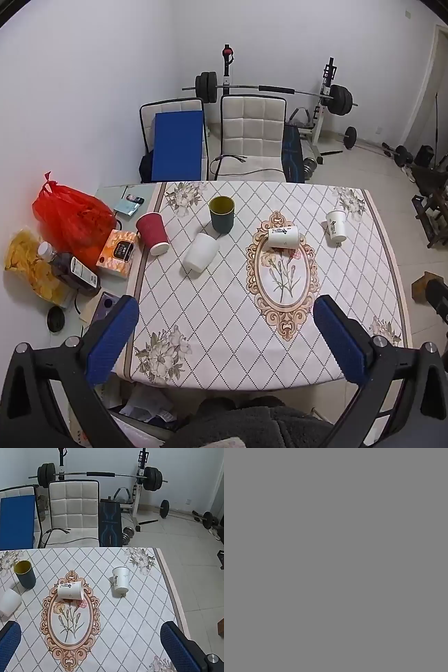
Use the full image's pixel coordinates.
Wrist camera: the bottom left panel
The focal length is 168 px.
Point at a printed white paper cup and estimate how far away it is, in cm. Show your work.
Pixel: (70, 590)
Opposite edges: (57, 590), (83, 590)
Apparent size = 83 - 57 = 26 px
True size ~ 9.6 cm
Distance from the camera = focal length * true size / apparent size = 168 * 9.6 / 26 = 62.0 cm
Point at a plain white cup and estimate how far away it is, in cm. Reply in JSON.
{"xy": [9, 602], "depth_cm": 54.4}
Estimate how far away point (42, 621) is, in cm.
56.2
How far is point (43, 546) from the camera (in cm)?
127.3
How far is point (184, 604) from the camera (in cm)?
142.1
